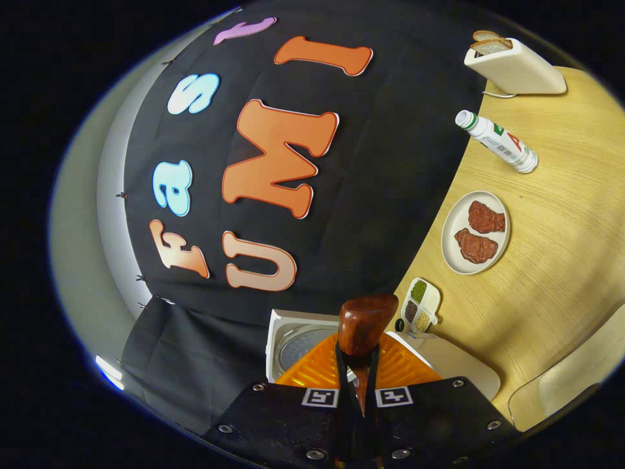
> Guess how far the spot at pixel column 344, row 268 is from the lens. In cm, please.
It's 77.0 centimetres away.
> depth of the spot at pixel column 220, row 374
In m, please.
Roughly 0.672 metres.
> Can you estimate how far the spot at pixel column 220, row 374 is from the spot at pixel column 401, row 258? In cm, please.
I get 99.3 centimetres.
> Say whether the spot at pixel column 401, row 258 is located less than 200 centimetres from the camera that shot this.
yes
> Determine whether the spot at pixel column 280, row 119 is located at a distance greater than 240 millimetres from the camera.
yes
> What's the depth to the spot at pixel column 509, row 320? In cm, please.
The spot at pixel column 509, row 320 sits about 20.8 centimetres away.
